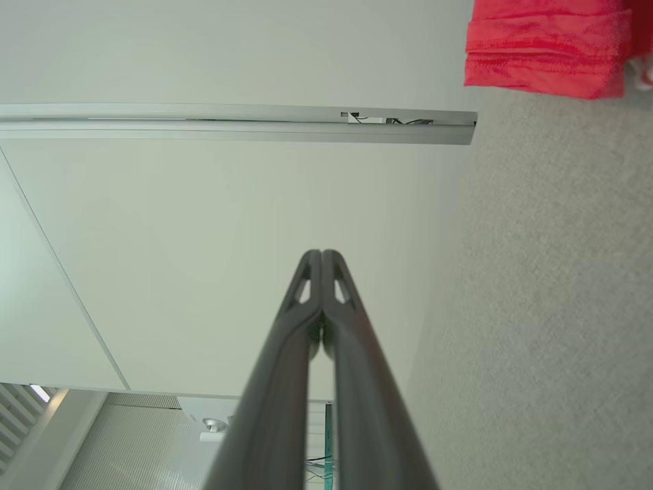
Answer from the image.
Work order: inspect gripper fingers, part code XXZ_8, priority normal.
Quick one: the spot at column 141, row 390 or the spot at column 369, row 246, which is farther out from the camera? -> the spot at column 141, row 390
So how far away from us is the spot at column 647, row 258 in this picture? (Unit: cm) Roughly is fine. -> 15 centimeters
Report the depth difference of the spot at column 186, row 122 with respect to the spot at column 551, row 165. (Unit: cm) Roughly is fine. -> 45 centimeters
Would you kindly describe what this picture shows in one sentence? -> A grey two-fingered gripper points into a room with pale panels, a speckled grey surface and some folded red fabric near the upper right corner.
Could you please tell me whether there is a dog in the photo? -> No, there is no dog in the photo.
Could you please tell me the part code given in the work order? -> The part code is XXZ_8.
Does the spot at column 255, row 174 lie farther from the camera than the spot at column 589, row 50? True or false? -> true
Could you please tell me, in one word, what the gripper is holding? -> Nothing
